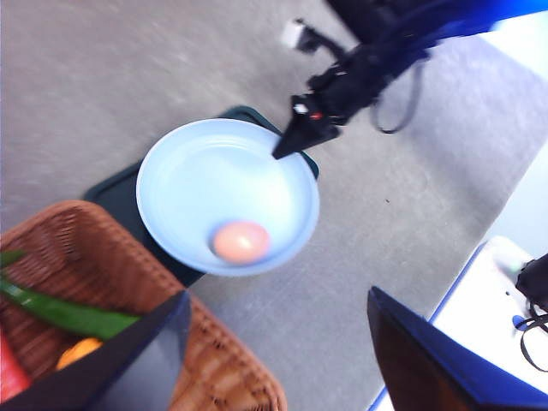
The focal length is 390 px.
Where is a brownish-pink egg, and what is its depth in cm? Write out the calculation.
Position in the image: (241, 241)
Opposite edges: (212, 242), (269, 242)
Apparent size = 269 - 212 = 57 px
Real size: about 6.3 cm
Depth = focal length * real size / apparent size = 390 * 6.3 / 57 = 43.1 cm
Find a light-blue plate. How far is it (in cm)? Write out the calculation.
Position in the image: (211, 175)
Opposite edges: (140, 168), (315, 226)
Apparent size = sqrt((315 - 140)^2 + (226 - 168)^2) = 184 px
Real size: about 21.2 cm
Depth = focal length * real size / apparent size = 390 * 21.2 / 184 = 44.9 cm
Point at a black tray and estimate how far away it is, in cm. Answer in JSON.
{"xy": [113, 194], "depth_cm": 46.5}
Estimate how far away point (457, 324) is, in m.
0.471
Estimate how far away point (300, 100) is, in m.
0.433
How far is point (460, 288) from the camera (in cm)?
50.0
